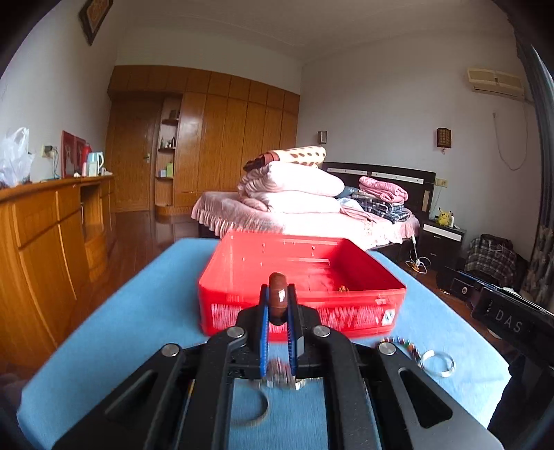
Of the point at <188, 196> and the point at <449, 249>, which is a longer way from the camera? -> The point at <188, 196> is deeper.
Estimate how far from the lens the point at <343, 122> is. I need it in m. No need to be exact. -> About 3.0 m.
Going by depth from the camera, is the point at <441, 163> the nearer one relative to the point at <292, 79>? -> yes
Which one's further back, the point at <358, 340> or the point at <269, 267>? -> The point at <269, 267> sits farther back.
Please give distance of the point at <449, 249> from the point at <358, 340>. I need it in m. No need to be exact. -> Roughly 2.1 m.
